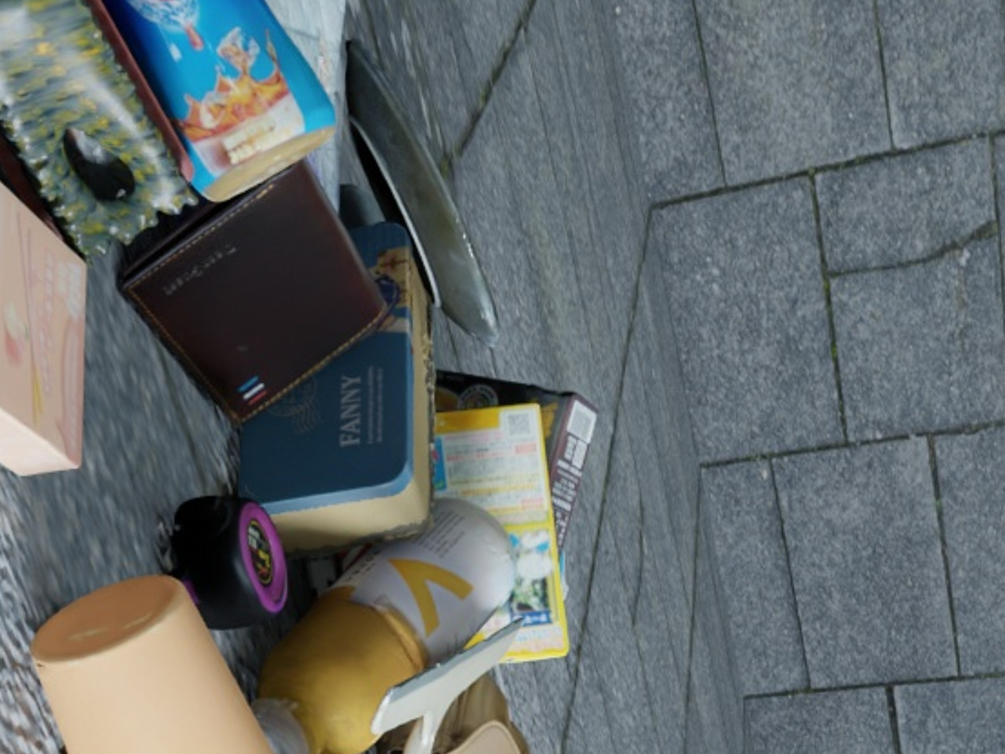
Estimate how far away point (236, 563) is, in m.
0.70
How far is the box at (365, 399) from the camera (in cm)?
82.7
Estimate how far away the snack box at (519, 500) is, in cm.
91.2
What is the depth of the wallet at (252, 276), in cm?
74.8
